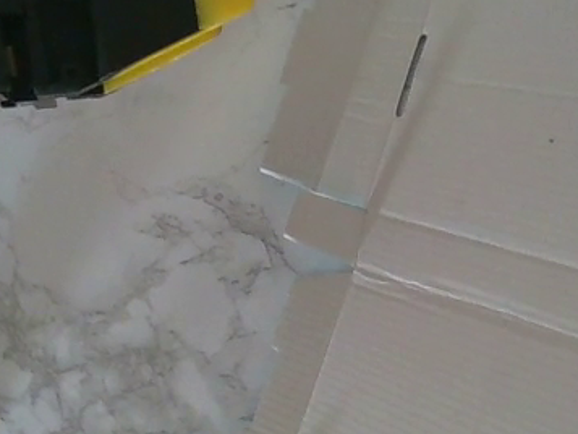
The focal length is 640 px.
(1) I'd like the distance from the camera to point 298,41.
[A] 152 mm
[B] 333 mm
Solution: [B] 333 mm
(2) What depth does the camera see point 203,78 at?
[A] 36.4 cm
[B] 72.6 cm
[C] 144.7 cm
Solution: [A] 36.4 cm
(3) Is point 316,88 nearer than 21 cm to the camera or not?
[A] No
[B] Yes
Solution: [A] No
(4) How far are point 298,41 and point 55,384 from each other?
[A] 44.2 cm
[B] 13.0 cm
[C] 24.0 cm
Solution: [C] 24.0 cm
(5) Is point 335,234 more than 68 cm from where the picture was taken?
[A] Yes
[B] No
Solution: [B] No
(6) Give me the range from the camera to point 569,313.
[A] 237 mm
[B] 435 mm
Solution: [A] 237 mm
